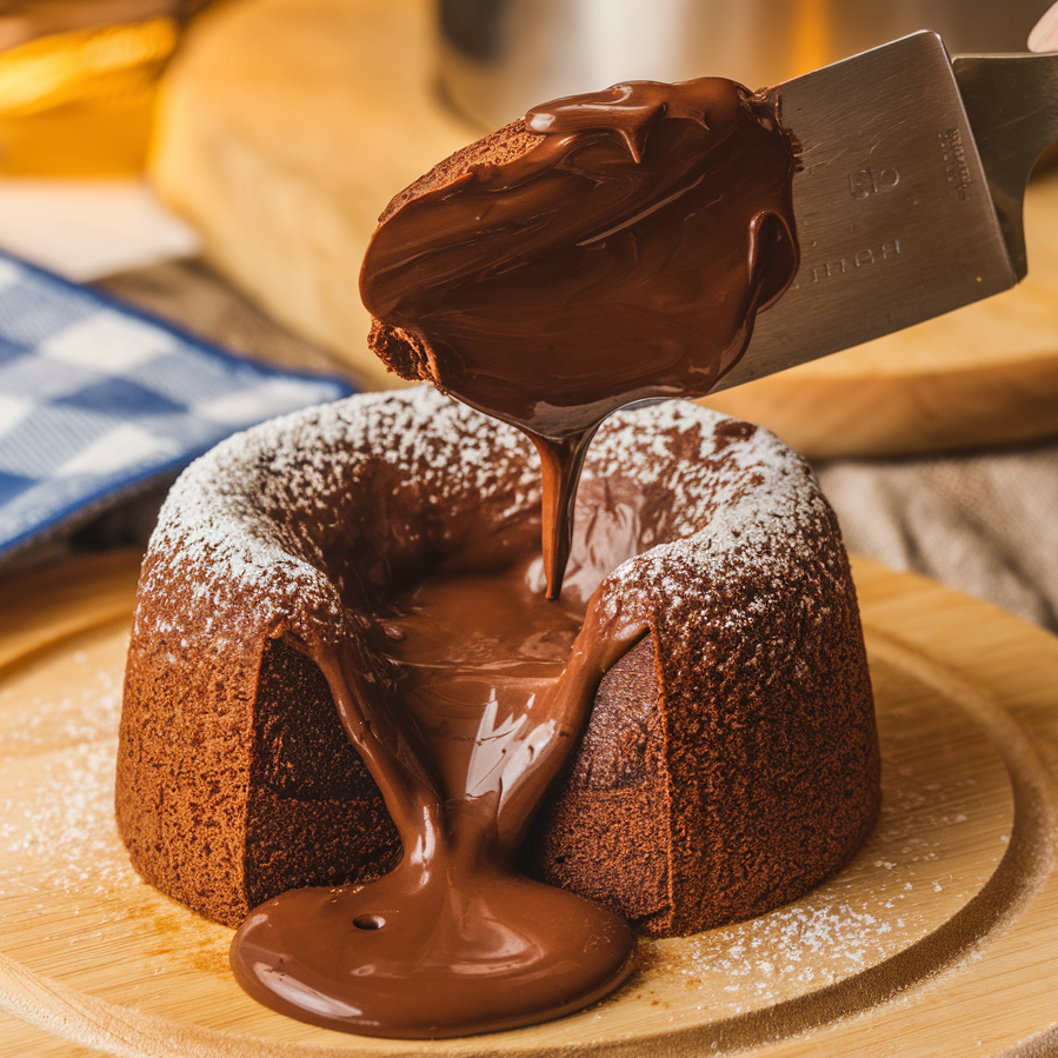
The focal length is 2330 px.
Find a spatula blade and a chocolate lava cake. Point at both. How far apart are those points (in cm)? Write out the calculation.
Spatula blade: at (878, 206), depth ≈ 25.7 cm
Chocolate lava cake: at (665, 720), depth ≈ 24.7 cm
Gap across the image ≈ 6.1 cm
Depth gap = 25.7 - 24.7 = 1.0 cm
Distance = sqrt(gap across the image^2 + depth gap^2) = sqrt(6.1^2 + 1.0^2) = 6.2 cm
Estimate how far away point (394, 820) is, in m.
0.249
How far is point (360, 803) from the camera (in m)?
0.253
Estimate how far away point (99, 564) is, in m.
0.331
